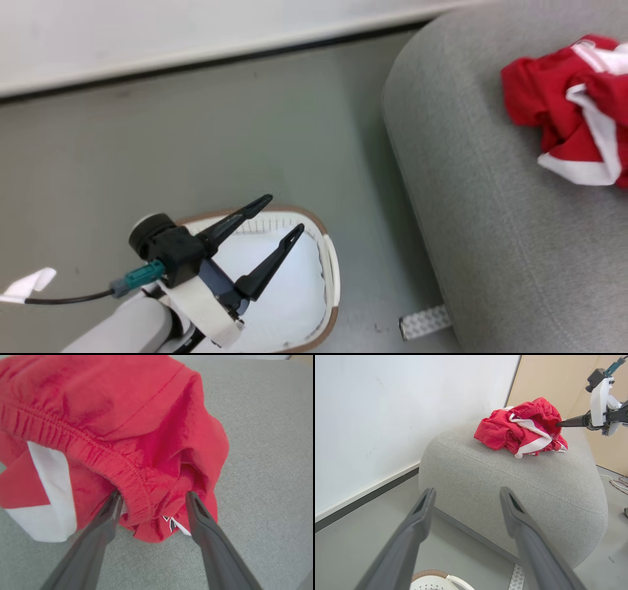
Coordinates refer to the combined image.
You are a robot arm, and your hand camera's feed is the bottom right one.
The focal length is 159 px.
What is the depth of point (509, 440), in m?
0.434
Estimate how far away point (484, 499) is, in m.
0.438
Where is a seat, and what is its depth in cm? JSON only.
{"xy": [515, 485], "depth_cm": 40.4}
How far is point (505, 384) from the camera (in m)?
1.396
